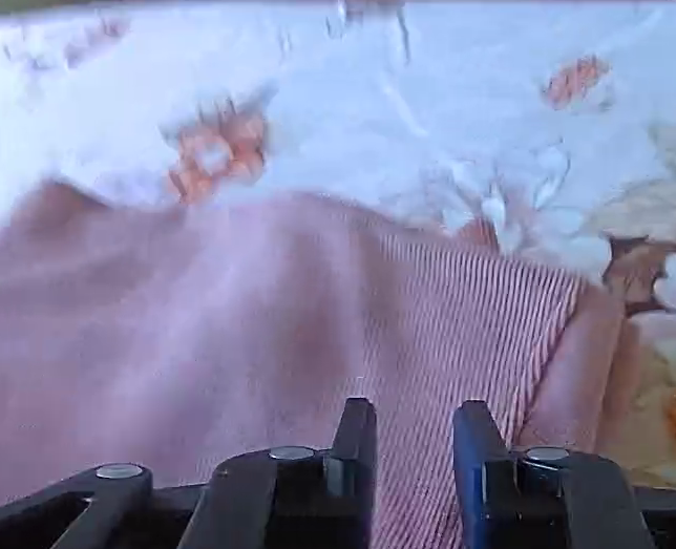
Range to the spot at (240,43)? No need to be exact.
That's 43 cm.
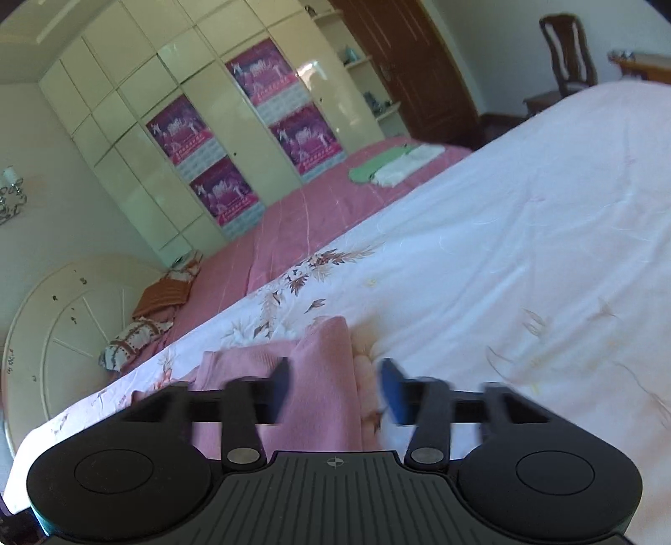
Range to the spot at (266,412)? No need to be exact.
That's 9 cm.
